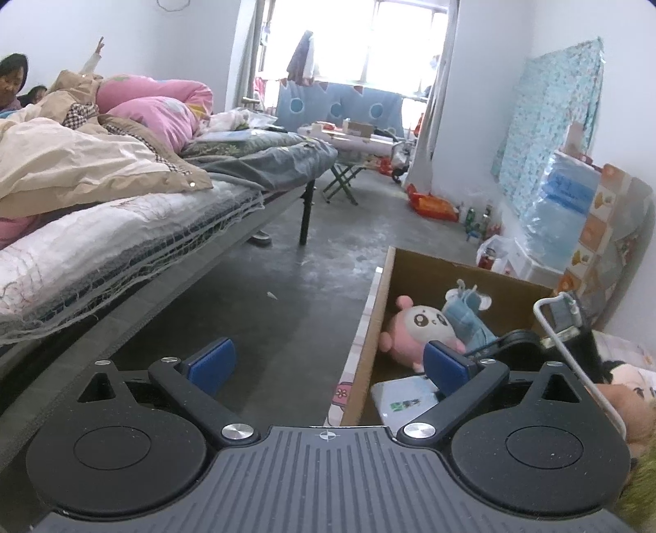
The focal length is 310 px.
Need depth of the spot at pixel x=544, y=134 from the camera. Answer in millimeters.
1287
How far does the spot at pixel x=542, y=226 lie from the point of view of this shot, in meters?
0.894
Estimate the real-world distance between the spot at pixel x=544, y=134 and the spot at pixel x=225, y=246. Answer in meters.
1.716
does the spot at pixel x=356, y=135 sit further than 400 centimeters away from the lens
No.
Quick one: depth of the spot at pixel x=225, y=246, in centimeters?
81.6
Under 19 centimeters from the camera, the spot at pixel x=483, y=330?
No.
